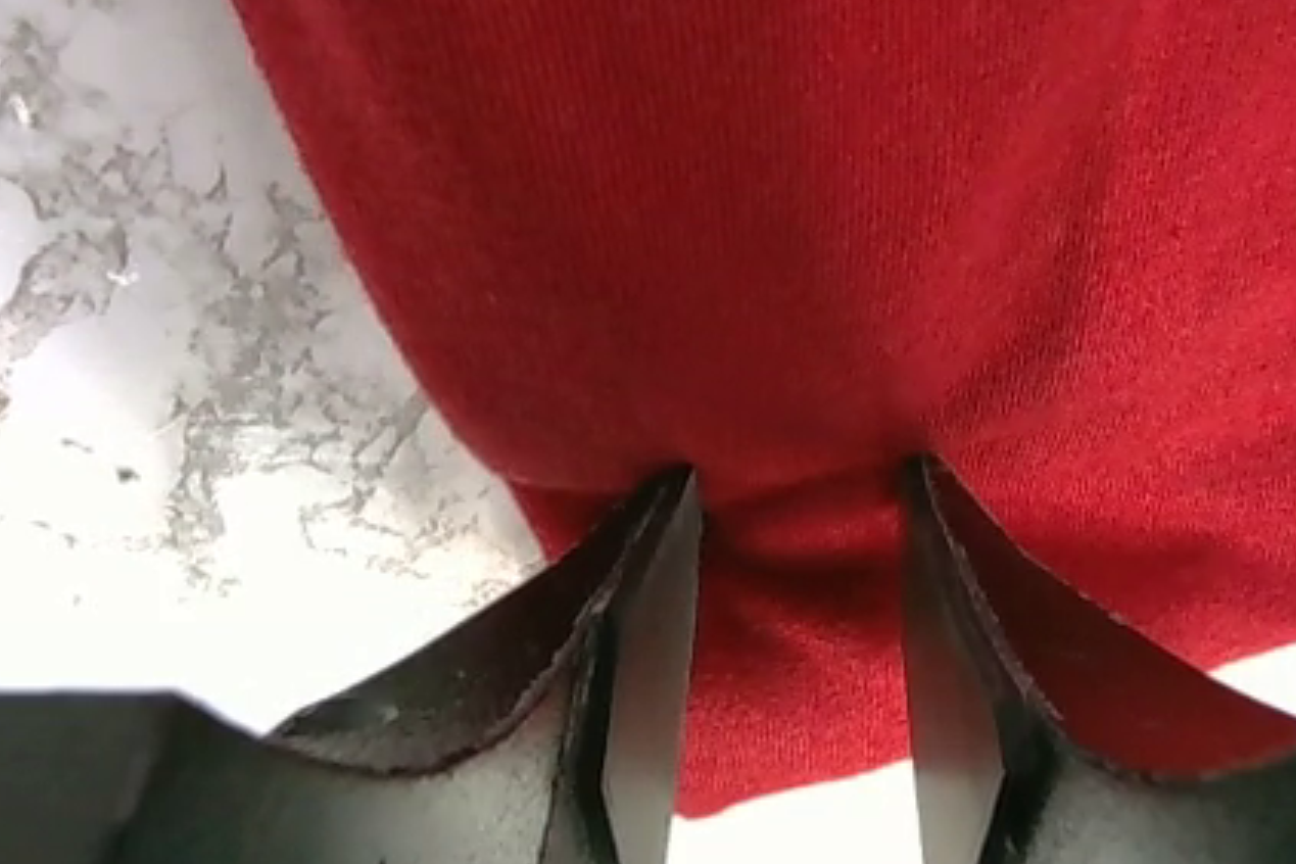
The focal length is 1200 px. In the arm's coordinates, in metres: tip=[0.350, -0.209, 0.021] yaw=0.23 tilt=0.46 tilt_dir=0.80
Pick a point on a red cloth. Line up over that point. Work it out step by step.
Red cloth: pixel (1135, 53)
Going straight down, the gripper lands at: (787, 482)
Gap right in the image ≈ 0.040 m
Gap up in the image ≈ 0.051 m
Image right, in the arm's axes = (cos(yaw), sin(yaw)) = (cos(0.23), sin(0.23)) = (0.974, 0.228)
Image up, in the arm's axes = (-sin(yaw), cos(yaw)) = (-0.228, 0.974)
Move = gap right × image right + gap up × image up = 0.040 × (0.974, 0.228) + 0.051 × (-0.228, 0.974) = (0.027, 0.059) m
Target = tip + move = (0.350, -0.209) + (0.027, 0.059) = (0.377, -0.150) m
Distance to move = √(0.027² + 0.059²) = 0.065 m
Lined up before the move (within 0.02 m)? 0.065 ≥ 0.02, so no
